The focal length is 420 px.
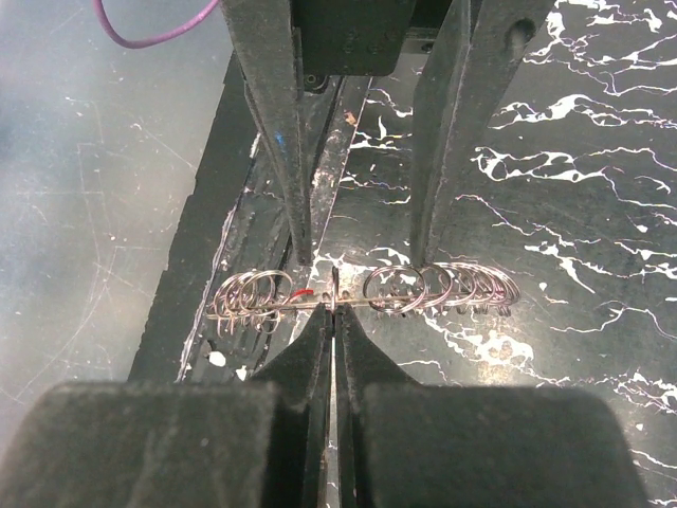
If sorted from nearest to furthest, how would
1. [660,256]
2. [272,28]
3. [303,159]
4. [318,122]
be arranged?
[272,28] < [303,159] < [660,256] < [318,122]

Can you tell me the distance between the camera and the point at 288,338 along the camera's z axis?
0.388 meters

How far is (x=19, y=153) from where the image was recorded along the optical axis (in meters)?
0.487

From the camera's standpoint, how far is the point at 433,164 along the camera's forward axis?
5.09 inches

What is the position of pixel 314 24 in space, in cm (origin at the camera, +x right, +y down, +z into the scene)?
(-0.8, -7.9, 13.9)

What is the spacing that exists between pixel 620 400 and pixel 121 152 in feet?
1.742

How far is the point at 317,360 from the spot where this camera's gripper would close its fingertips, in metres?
0.057

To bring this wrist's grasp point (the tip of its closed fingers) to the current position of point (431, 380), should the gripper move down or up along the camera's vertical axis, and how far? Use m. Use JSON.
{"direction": "down", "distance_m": 0.084}

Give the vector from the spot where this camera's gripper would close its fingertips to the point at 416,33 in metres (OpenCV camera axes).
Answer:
(0.030, -0.102, 0.001)

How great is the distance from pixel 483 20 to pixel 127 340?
0.430 meters

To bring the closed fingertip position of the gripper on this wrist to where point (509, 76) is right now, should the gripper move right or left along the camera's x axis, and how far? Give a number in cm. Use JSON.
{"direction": "right", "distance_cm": 4.8}

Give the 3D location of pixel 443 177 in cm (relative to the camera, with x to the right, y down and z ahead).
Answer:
(3.3, -2.5, 12.9)

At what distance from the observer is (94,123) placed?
469mm

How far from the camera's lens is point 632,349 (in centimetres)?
32.4

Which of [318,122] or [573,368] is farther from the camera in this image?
[318,122]

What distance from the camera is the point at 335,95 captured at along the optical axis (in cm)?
41.6

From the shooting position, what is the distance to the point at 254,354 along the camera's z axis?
39.5cm

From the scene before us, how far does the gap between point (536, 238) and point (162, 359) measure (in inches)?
14.44

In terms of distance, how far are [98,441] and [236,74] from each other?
0.464 m

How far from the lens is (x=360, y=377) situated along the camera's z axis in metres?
0.082

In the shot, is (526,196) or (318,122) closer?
(526,196)

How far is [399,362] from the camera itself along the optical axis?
361 mm

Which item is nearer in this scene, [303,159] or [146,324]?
[303,159]

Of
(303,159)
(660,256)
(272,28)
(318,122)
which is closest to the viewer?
(272,28)

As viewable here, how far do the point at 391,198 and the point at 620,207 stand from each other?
0.189m

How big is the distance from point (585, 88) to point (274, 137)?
0.353 m

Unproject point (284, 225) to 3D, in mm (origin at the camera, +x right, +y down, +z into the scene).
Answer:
(-54, -31, 406)
